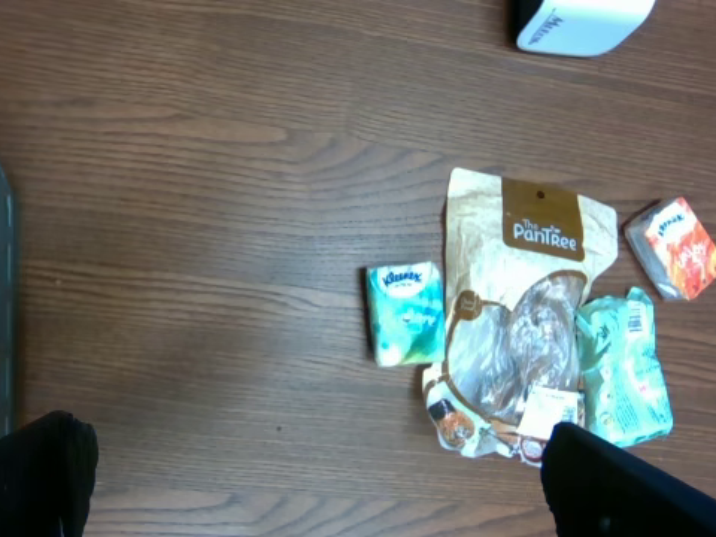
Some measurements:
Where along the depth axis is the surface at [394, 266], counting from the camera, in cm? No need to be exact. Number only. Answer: 40
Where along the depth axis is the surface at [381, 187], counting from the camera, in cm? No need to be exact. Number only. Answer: 40
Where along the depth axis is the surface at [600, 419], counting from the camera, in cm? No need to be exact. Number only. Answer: 40
